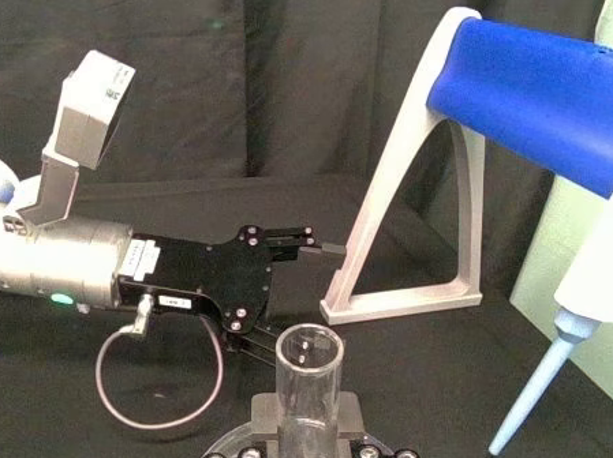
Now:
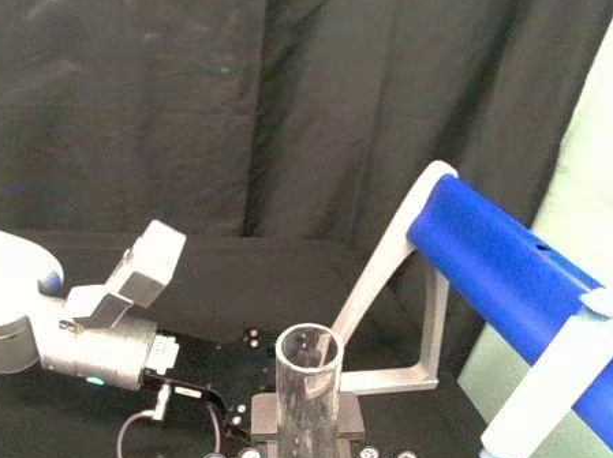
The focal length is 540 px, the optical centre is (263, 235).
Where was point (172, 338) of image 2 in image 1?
[152, 241]
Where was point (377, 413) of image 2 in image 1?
[413, 334]
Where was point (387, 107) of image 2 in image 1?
[391, 9]
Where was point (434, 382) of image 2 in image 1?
[478, 296]
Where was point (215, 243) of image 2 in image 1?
[215, 184]
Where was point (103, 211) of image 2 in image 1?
hidden
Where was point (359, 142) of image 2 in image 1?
[364, 55]
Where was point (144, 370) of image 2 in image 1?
[117, 277]
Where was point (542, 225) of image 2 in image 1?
hidden
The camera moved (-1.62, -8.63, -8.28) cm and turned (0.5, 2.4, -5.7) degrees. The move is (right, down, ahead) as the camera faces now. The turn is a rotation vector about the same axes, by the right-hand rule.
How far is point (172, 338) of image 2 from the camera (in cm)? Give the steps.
In image 1: (152, 241)
Lens distortion: small
Without the rotation = (152, 241) rotated by (-0.5, -2.4, 5.7) degrees = (128, 233)
Parallax in y = 233 - 338 = -105 px
Pixels from centre = 233 - 235 = -2 px
Depth = (focal length * move down - pixels from centre * move ahead) / parallax = (540 * (-8.63) - (-2) * (-8.28)) / (-105) = (-4660.2 - 16.56) / (-105) = -4676.76 / (-105) = 44.5 cm
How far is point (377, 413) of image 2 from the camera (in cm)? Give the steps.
In image 1: (413, 334)
Lens distortion: small
Without the rotation = (413, 334) rotated by (-0.5, -2.4, 5.7) degrees = (379, 351)
Parallax in y = 351 - 413 = -62 px
Pixels from centre = 351 - 235 = 116 px
Depth = (focal length * move down - pixels from centre * move ahead) / parallax = (540 * (-8.63) - 116 * (-8.28)) / (-62) = (-4660.2 - (-960.48)) / (-62) = -3699.72 / (-62) = 59.7 cm
